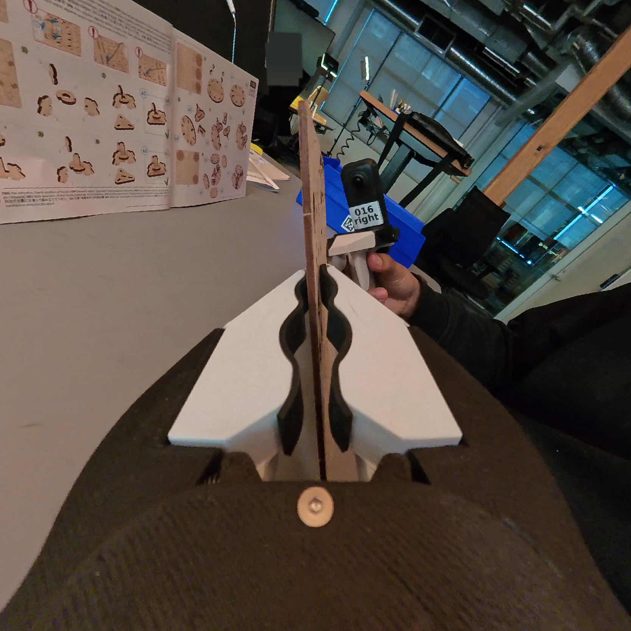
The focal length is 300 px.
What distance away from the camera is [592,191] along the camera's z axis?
4.741m

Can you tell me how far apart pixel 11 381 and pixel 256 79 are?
465 mm

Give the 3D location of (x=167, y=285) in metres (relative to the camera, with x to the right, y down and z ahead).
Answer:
(-0.127, -0.028, 0.262)

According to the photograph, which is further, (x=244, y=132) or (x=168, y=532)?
(x=244, y=132)

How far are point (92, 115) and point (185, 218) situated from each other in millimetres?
126

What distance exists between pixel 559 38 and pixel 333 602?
5183 mm

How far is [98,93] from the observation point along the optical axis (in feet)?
0.789

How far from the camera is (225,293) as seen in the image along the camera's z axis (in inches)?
11.72

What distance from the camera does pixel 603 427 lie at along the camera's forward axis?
0.291 metres

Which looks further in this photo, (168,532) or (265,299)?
(265,299)

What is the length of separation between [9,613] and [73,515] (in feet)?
0.039

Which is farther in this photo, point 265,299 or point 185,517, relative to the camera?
point 265,299

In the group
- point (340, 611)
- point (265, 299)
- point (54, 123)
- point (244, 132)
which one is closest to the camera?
point (340, 611)

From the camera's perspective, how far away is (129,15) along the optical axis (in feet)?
0.774

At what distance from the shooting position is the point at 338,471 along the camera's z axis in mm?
203

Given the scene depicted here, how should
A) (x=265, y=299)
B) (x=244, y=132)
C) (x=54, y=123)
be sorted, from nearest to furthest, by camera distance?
(x=265, y=299), (x=54, y=123), (x=244, y=132)

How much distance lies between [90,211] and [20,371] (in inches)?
6.67

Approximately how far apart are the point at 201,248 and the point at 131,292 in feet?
0.368

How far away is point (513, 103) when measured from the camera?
4707 mm

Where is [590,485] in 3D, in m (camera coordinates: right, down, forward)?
(0.234, 0.143, 0.265)

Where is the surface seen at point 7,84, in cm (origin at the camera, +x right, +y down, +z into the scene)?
(-20.2, -15.2, 19.4)

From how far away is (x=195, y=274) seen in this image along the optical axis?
29.4cm

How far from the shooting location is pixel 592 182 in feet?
15.544
